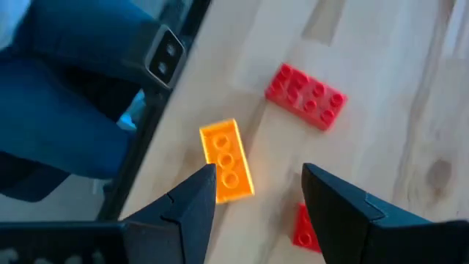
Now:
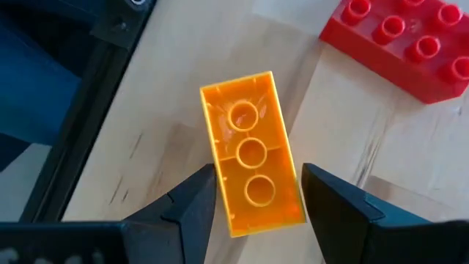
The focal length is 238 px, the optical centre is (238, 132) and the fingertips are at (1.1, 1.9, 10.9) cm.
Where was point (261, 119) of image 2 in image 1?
[231, 144]
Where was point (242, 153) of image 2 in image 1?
[222, 161]
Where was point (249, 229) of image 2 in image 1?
[225, 198]
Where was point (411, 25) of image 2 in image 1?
[304, 94]
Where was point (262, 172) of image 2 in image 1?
[232, 170]
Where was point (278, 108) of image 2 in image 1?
[238, 139]
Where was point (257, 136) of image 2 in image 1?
[229, 152]
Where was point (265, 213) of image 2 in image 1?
[233, 191]
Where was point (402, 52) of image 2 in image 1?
[302, 107]
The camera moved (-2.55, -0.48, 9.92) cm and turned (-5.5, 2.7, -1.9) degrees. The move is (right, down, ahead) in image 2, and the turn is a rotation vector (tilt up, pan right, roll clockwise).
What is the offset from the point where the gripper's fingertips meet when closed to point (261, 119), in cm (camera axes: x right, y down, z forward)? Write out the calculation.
In image 1: (231, 144)
Lens distortion: small
Without the rotation = (231, 144) rotated by (5.5, -2.7, 1.9) degrees = (220, 121)
Parallax in x = 220 - 261 = -41 px
Pixels from centre = 220 - 238 = -18 px
Depth = (focal length · move right - pixels from centre · move ahead) / parallax = (238 · (-2.55) - (-18) · 9.92) / (-41) = (-606.9 - (-178.56)) / (-41) = -428.34 / (-41) = 10.4 cm
Right of the camera = (x - centre x) · depth / focal length = (261 - 238) · 10.4 / 238 = 1.0 cm
Down from the camera = (y - centre y) · depth / focal length = (119 - 132) · 10.4 / 238 = -0.6 cm
Offset = (right, down, depth) - fingertips = (1.0, -0.6, 10.4) - (1.1, 1.9, 10.9) = (-0.1, -2.5, -0.5) cm
Would the fingertips close on that exact spot? no
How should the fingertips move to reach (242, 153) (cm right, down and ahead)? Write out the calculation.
In image 1: (222, 161)
Lens distortion: small
Without the rotation = (222, 161) rotated by (5.5, -2.7, 1.9) degrees = (210, 137)
Parallax in x = 210 - 242 = -32 px
Pixels from centre = 210 - 238 = -28 px
Depth = (focal length · move right - pixels from centre · move ahead) / parallax = (238 · (-2.55) - (-28) · 9.92) / (-32) = (-606.9 - (-277.76)) / (-32) = -329.14 / (-32) = 10.3 cm
Right of the camera = (x - centre x) · depth / focal length = (242 - 238) · 10.3 / 238 = 0.2 cm
Down from the camera = (y - centre y) · depth / focal length = (153 - 132) · 10.3 / 238 = 0.9 cm
Offset = (right, down, depth) - fingertips = (0.2, 0.9, 10.3) - (1.1, 1.9, 10.9) = (-0.9, -1.0, -0.6) cm
Would the fingertips close on that exact spot? maybe
